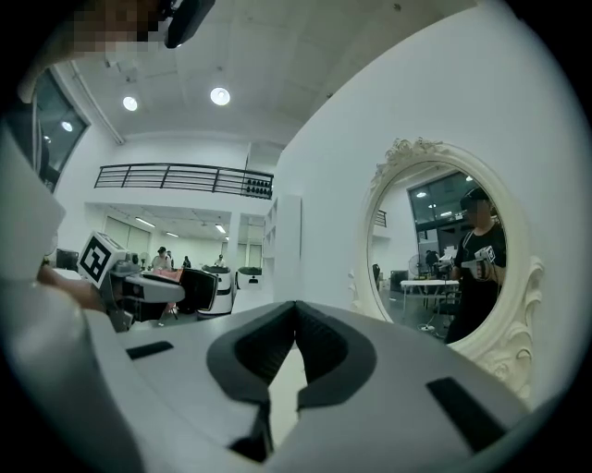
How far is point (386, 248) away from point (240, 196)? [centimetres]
349.3 centimetres
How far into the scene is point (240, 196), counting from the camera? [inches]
131.1 inches
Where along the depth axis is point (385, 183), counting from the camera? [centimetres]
45.1 centimetres
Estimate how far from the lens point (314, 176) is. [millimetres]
1203 millimetres
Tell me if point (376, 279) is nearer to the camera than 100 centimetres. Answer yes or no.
yes
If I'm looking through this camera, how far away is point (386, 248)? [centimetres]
47.4 centimetres
